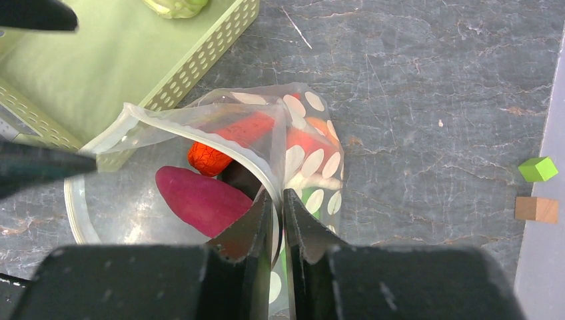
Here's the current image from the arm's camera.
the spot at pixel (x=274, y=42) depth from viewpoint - 373 mm.
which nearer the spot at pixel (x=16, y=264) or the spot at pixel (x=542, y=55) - The spot at pixel (x=16, y=264).
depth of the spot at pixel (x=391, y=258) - 33 mm.
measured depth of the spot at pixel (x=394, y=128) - 378 mm.
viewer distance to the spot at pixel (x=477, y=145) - 388 mm.
